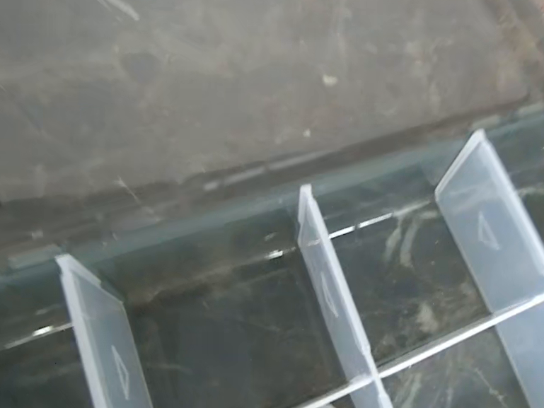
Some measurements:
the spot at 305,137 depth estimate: 0.24 m.
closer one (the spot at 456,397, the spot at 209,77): The spot at 456,397.
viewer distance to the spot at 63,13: 0.26 m.
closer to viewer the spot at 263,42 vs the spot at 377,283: The spot at 377,283.
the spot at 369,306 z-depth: 0.20 m.
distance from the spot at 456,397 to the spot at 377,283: 0.06 m.
